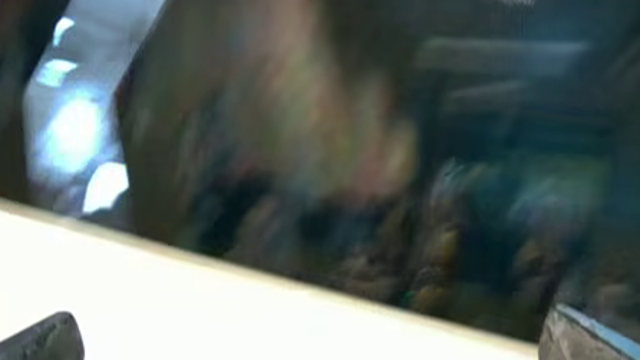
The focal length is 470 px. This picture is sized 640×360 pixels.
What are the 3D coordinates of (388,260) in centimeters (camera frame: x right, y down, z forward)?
(7.9, 9.4, 54.9)

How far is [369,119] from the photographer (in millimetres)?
570

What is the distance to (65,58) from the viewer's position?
744mm

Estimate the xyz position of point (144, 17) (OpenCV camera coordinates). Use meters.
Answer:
(-0.267, -0.247, 0.695)

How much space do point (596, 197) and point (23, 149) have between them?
834 millimetres

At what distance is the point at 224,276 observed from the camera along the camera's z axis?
0.592 meters

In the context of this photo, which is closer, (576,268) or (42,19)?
(576,268)

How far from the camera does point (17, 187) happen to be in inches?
29.93

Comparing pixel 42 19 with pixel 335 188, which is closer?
pixel 335 188

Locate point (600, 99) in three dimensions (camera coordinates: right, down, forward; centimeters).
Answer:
(29.0, -8.3, 49.1)

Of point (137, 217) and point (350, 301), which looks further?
point (137, 217)

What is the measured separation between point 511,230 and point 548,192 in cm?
5.5

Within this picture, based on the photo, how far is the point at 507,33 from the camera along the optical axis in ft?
1.703

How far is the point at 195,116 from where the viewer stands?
2.146ft

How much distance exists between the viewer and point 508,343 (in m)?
0.485

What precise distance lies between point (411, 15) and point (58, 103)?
573 millimetres

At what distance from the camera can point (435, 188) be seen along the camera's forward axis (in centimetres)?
53.9

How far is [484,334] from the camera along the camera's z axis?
0.496m

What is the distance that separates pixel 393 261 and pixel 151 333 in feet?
1.124

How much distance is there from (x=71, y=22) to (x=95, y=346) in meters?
0.513

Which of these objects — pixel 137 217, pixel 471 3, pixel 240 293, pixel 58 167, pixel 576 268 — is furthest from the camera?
pixel 58 167

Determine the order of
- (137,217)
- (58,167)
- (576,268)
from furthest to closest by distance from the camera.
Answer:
(58,167) → (137,217) → (576,268)

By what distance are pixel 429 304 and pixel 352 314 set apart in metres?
0.088
